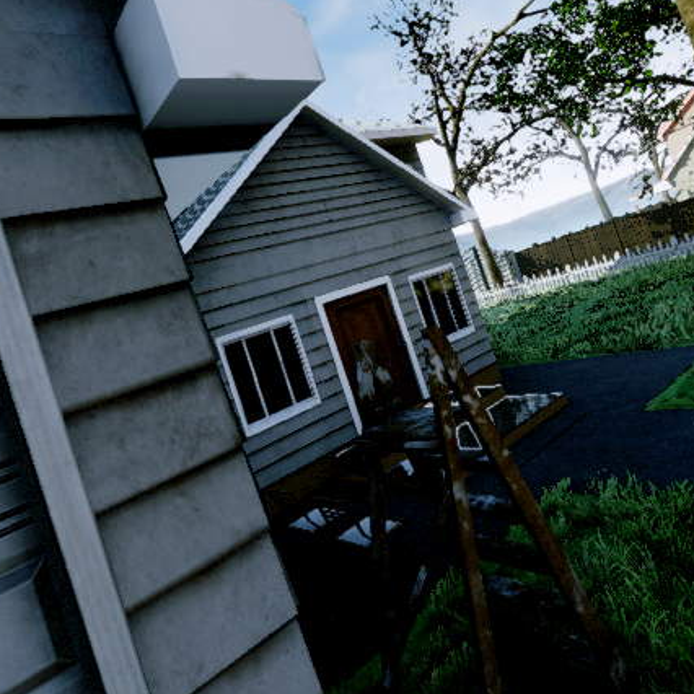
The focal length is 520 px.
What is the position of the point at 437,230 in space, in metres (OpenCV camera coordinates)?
(1.69, -2.28, 10.18)

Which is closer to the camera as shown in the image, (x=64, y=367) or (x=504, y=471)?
(x=64, y=367)

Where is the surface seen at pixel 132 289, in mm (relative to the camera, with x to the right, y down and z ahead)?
(-580, -157, 1336)

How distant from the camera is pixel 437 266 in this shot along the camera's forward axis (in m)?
10.0

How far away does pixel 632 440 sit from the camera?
639cm

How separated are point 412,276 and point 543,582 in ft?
20.1

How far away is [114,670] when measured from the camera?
121 centimetres

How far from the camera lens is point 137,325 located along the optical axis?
4.41ft

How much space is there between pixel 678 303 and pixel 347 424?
30.4 ft

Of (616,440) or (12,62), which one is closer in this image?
(12,62)

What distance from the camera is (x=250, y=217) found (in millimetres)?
7517

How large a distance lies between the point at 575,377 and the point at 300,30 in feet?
30.1

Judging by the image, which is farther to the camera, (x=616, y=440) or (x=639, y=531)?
(x=616, y=440)

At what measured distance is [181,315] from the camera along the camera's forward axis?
1428 millimetres

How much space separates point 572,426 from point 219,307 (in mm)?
4960

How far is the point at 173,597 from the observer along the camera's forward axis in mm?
1330

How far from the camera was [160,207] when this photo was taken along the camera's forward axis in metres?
1.43

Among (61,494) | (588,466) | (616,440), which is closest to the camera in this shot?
(61,494)

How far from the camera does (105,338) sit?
4.22ft

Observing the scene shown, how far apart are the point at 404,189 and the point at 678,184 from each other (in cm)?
3068

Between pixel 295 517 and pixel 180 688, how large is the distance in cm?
586

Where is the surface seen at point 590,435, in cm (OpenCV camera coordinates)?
(291, 105, 685)

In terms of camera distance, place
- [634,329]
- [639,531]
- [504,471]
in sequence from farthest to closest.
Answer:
[634,329]
[639,531]
[504,471]
